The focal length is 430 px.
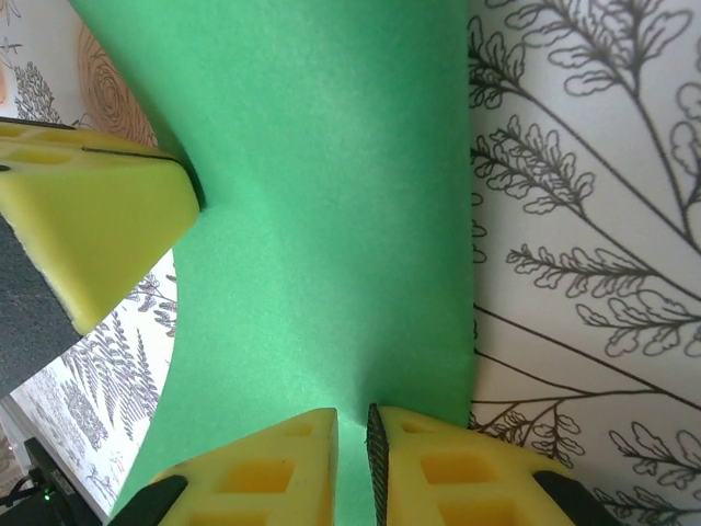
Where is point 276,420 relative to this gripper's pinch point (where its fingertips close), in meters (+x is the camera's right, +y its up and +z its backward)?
(-0.021, -0.006, -0.019)

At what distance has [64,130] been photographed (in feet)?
0.351

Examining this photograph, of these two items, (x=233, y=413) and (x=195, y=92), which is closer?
(x=195, y=92)

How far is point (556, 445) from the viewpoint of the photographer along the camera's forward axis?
6.8 cm

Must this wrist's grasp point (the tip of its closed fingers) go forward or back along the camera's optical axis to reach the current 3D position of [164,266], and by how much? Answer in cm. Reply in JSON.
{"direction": "forward", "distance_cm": 4.1}

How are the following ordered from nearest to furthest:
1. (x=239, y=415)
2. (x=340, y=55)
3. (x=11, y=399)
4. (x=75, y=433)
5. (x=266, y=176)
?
(x=340, y=55), (x=266, y=176), (x=239, y=415), (x=75, y=433), (x=11, y=399)

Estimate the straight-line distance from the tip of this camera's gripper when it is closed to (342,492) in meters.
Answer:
0.025

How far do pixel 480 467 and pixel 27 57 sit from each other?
191 millimetres

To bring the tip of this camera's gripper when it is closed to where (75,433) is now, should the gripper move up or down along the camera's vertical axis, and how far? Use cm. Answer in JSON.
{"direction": "down", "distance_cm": 9.1}

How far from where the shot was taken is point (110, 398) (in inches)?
8.79

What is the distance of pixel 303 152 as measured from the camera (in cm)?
7.7

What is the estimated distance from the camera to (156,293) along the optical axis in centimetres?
14.5

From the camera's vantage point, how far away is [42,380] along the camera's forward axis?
1.083 ft

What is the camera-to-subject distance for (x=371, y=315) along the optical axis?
0.081 m

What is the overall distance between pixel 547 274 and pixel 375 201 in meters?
0.029

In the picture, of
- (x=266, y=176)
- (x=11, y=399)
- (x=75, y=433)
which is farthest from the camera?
(x=11, y=399)

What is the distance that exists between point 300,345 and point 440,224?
4.8 centimetres

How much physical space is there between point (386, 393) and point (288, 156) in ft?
0.167

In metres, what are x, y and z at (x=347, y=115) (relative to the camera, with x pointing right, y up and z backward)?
(-0.001, 0.024, -0.069)

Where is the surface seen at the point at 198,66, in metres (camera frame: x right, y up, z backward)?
(-0.031, 0.040, -0.086)

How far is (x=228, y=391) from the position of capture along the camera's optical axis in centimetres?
12.3

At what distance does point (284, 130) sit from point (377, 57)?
24mm

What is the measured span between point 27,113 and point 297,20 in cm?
15.8

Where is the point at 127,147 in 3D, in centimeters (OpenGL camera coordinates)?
(-5.5, 2.8, -10.3)

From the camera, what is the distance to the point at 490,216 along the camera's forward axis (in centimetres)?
6.3

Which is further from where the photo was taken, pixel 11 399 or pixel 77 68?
pixel 11 399

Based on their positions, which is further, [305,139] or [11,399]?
[11,399]
